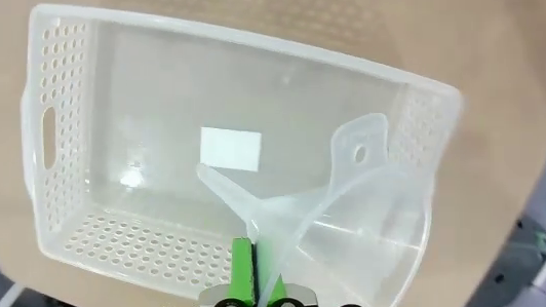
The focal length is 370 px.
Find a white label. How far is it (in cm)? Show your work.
Position in the image: (231, 148)
Edge pixels: (200, 146), (259, 152)
Apparent span = sqrt((259 - 200)**2 + (152 - 146)**2) = 59 px
Real span ~ 5.1 cm
Depth = focal length * real span / apparent span = 370 * 5.1 / 59 = 32.0 cm
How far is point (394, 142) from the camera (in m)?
0.291
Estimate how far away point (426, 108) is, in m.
0.241
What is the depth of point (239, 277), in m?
0.122
